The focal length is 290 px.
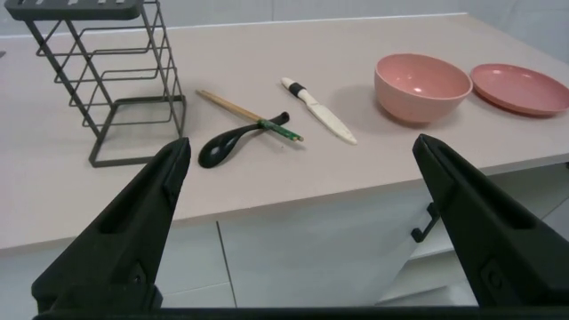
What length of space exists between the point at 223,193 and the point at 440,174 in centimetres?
28.9

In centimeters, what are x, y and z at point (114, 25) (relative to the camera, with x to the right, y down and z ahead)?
(-41.1, -32.9, 68.8)

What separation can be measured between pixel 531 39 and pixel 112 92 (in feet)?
4.53

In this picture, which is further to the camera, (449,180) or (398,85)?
(398,85)

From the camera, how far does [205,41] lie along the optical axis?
0.69m

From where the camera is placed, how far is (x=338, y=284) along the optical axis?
66.0cm

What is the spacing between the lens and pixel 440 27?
826 millimetres

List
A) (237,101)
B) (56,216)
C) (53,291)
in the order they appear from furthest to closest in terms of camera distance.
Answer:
(237,101)
(56,216)
(53,291)

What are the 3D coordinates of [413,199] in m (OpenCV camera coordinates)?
(0.200, 0.057, 0.452)

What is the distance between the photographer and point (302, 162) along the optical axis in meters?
0.41

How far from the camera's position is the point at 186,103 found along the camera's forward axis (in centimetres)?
49.9

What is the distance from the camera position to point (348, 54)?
2.184 ft

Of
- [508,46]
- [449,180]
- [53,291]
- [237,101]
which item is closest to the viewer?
[53,291]

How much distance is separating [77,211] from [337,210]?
32.9cm

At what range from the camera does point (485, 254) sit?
8.4cm

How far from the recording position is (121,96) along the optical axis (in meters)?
0.51

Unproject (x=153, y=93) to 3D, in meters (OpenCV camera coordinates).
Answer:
(-0.235, -0.122, 0.513)

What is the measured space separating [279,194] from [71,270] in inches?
11.73

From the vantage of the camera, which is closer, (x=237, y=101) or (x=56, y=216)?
(x=56, y=216)

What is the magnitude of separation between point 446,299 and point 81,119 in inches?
47.09

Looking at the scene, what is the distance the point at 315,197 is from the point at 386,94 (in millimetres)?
208

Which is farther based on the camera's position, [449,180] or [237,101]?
[237,101]

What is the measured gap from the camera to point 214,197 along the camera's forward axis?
0.35 metres
